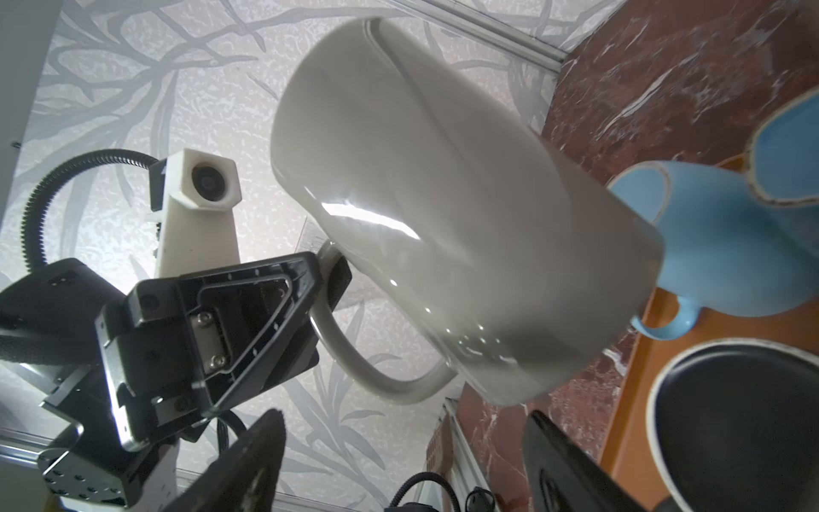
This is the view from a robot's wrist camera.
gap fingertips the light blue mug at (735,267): 21.4cm
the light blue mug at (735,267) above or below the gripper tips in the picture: above
